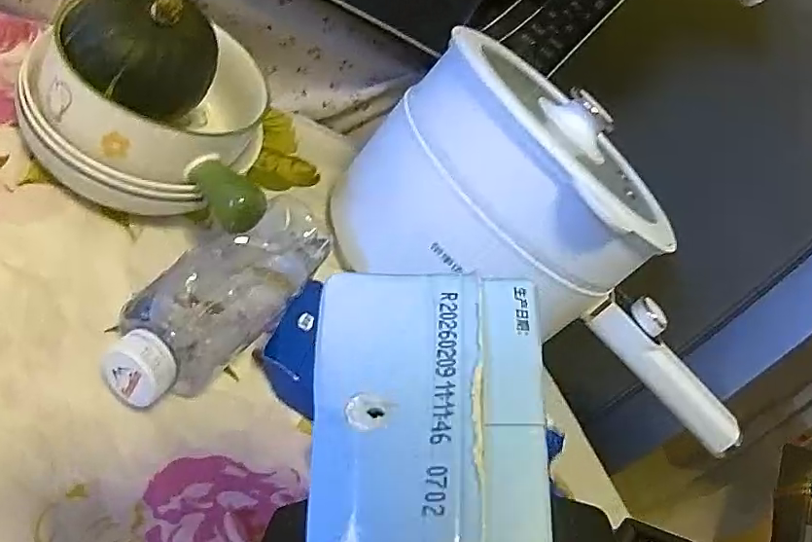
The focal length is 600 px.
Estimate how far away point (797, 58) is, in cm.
53.2
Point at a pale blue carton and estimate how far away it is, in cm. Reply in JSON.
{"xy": [427, 434], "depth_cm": 8.4}
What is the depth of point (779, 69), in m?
0.548
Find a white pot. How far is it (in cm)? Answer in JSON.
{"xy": [501, 192], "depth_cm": 36.5}
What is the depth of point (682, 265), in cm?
61.0
